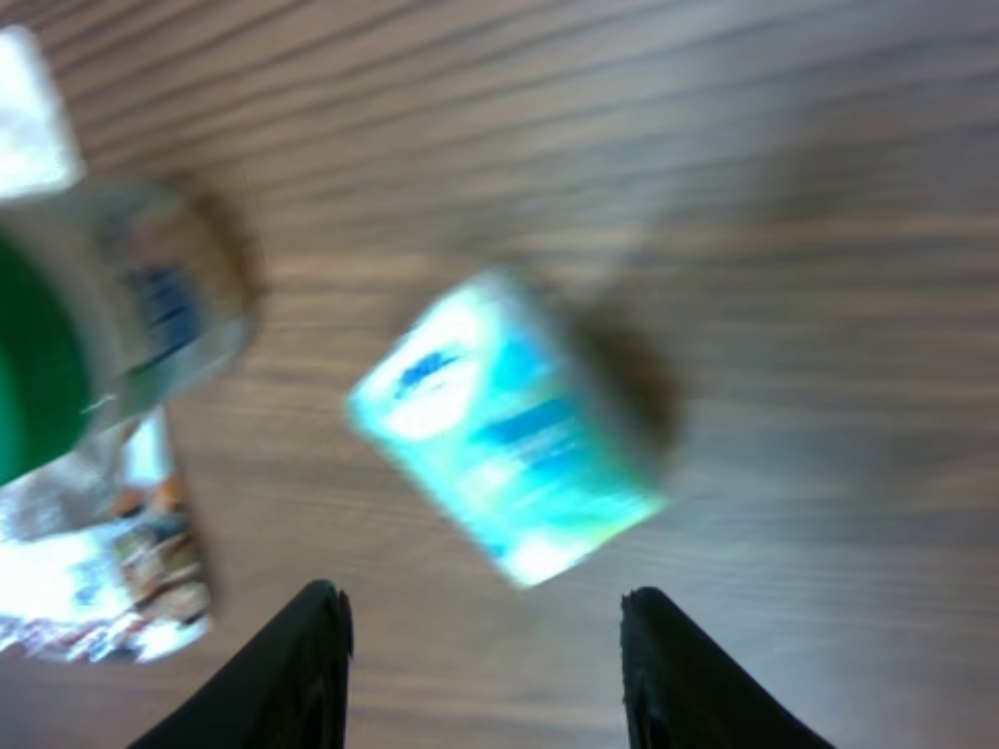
<question>What's the minimum gripper opening that fits around the crinkly teal snack packet in mm? Leave out the unit.</question>
<answer>70</answer>
